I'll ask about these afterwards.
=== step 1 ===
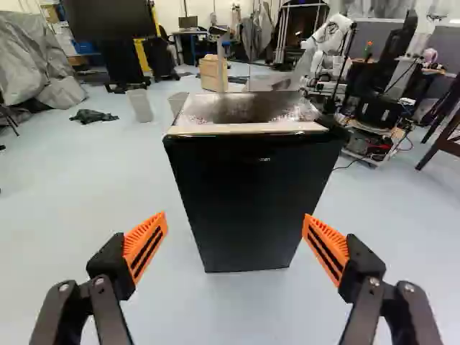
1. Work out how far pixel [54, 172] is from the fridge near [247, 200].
Around 7.0 feet, point to point.
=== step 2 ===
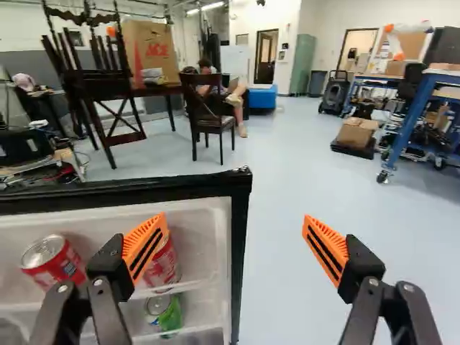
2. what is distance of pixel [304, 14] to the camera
The camera is 17.9 feet from pixel [304, 14].
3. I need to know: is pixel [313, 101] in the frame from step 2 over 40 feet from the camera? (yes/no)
no
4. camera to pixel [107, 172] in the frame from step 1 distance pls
The depth is 5.4 feet.
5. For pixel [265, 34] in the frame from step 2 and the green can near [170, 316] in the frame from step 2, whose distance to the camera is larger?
My answer is pixel [265, 34] in the frame from step 2.
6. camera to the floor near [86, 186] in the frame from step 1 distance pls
Around 4.9 feet.
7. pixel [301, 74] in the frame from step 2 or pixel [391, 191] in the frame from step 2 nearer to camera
Pixel [391, 191] in the frame from step 2 is closest.
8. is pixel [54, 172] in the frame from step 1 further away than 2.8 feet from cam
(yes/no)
yes
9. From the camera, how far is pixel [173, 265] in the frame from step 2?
The depth is 0.9 feet.
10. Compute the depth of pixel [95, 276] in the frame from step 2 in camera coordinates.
It's 0.3 feet away.
